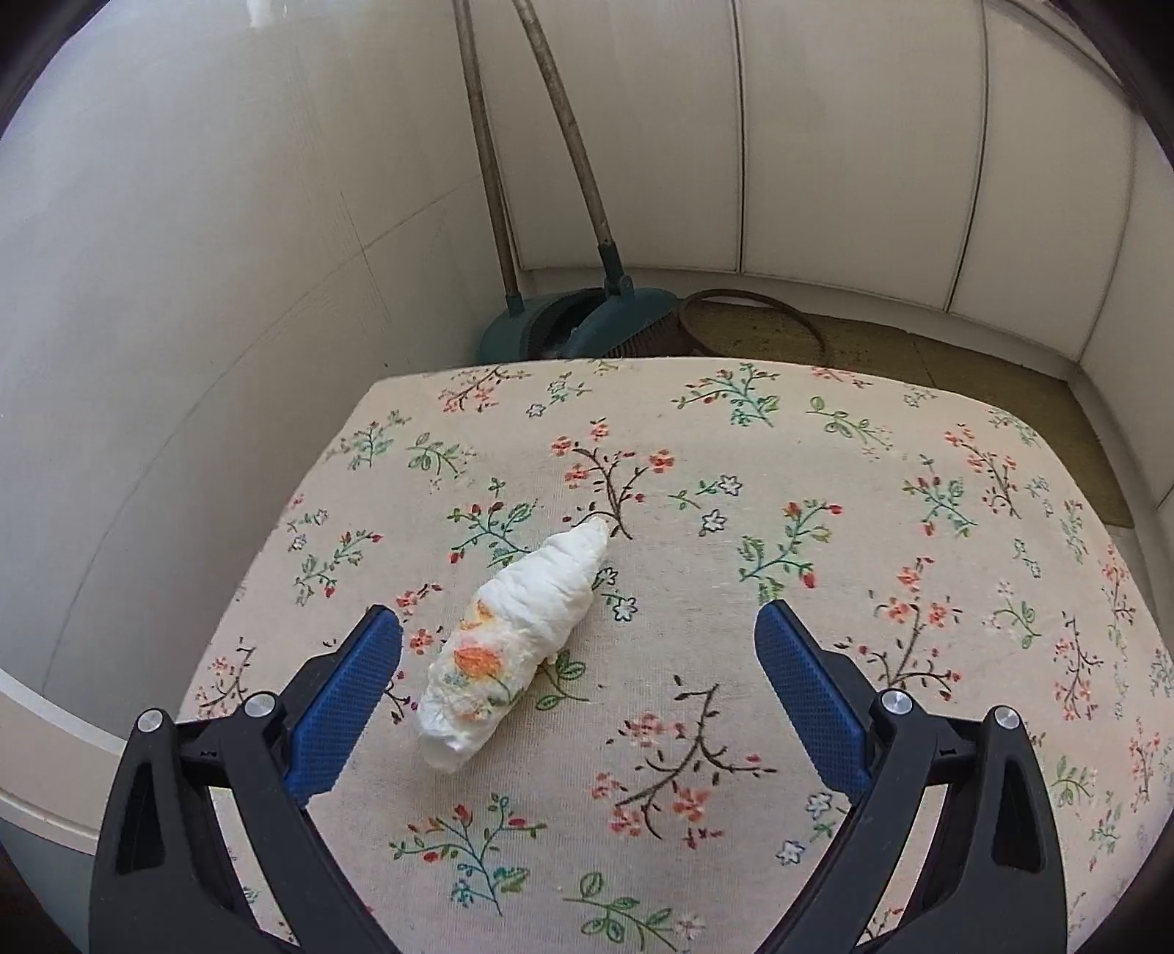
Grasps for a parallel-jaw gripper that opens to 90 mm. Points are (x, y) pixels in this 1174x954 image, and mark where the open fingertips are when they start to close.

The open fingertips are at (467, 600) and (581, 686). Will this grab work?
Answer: Yes

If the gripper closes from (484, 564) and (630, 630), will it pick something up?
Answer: Yes

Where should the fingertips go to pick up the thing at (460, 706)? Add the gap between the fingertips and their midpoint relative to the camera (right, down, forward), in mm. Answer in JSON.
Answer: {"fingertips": [[455, 610], [594, 684]], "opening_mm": 56, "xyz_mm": [-19, 53, 143]}

